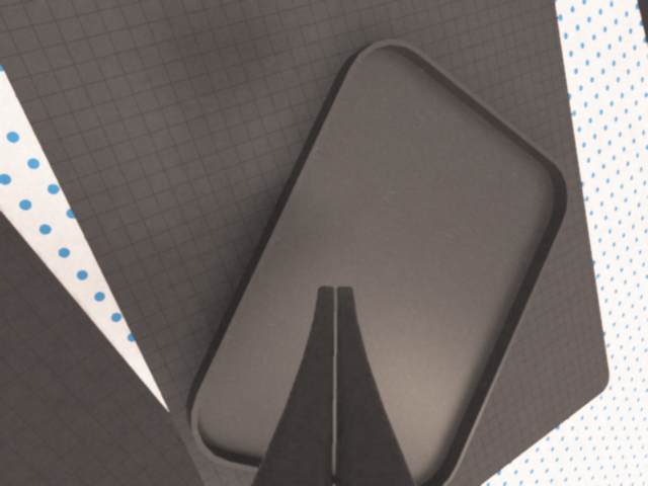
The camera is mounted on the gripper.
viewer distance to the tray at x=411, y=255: 14.0in.
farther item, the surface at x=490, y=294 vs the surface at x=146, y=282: The surface at x=490, y=294.
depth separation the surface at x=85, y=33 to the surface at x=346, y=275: 3.4in.
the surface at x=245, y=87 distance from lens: 11.3in.
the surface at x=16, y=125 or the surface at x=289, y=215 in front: The surface at x=16, y=125.
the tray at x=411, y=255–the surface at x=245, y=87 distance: 6.5in.
